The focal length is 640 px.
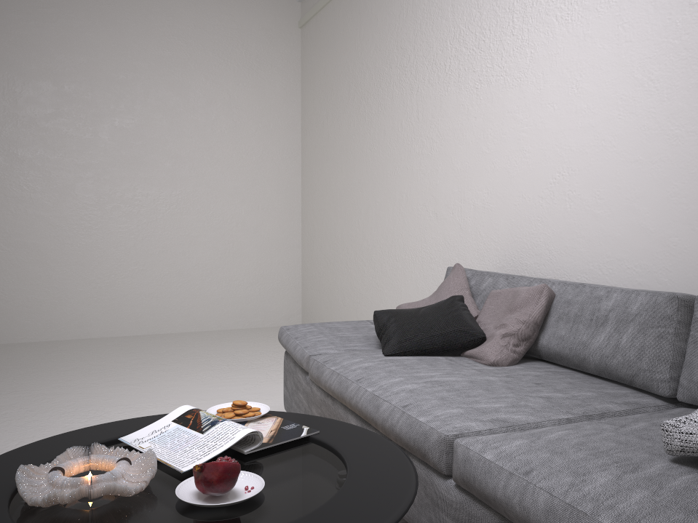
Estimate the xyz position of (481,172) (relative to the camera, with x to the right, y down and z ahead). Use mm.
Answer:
(720, -483, 3473)

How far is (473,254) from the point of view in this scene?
3.56 metres

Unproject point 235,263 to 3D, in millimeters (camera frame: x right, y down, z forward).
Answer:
(-1076, 20, 6184)

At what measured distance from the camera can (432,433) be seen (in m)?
1.69

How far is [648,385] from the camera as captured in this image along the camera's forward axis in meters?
1.98

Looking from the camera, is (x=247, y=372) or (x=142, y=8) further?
(x=142, y=8)

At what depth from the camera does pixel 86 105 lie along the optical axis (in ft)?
18.5

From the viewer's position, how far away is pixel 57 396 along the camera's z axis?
3755 mm

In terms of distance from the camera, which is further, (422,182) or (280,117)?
(280,117)

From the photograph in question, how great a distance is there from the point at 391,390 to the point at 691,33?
64.6 inches

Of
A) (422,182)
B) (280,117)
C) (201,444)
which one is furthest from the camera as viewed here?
(280,117)

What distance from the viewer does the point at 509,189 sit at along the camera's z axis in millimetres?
3246

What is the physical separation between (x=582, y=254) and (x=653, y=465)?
5.14 ft

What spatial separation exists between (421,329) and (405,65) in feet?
7.73

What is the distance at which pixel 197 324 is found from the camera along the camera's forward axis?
6078 mm

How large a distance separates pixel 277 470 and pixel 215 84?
522cm

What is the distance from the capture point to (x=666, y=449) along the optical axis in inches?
52.4

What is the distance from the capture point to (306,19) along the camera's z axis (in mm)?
6084

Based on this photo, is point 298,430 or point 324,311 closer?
point 298,430

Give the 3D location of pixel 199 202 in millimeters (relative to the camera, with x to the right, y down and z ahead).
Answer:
(-1384, -546, 6030)

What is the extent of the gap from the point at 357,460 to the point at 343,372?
931 millimetres

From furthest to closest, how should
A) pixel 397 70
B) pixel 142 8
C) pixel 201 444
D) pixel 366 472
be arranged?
pixel 142 8, pixel 397 70, pixel 201 444, pixel 366 472

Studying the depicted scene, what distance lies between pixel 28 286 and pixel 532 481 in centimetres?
522
